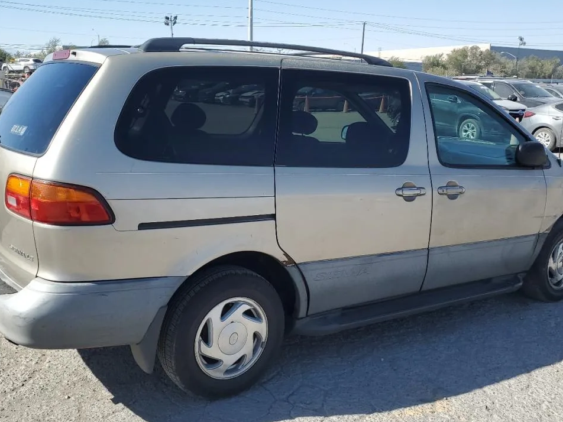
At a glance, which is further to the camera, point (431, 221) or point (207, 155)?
point (431, 221)

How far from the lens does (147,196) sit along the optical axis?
276cm

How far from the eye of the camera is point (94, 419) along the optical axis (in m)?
2.97

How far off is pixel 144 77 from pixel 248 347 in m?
1.56

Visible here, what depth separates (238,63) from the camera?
10.6ft

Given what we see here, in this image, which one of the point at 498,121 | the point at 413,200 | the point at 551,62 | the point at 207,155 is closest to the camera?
the point at 207,155

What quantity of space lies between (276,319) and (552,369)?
1.86 m

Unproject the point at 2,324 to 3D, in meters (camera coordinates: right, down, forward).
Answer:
(-1.37, 0.56, 2.81)

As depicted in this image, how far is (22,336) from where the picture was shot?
2713mm

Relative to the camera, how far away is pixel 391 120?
3760 mm

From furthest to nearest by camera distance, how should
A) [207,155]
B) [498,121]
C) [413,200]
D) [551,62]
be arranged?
[551,62] → [498,121] → [413,200] → [207,155]

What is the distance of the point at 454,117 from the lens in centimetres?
445

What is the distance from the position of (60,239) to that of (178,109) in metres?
0.89

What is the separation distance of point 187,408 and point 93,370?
71cm

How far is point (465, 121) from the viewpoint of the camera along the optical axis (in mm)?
4531

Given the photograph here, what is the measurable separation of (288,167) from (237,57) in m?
0.68

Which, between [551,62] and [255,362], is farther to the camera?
[551,62]

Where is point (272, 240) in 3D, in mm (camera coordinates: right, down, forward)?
(-48, 160, 3172)

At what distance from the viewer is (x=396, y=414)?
3.16m

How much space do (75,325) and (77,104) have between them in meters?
1.07

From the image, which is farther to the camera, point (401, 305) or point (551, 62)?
point (551, 62)

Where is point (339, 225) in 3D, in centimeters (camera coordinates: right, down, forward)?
(34, 9, 341)

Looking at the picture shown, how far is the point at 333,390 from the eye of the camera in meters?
3.37
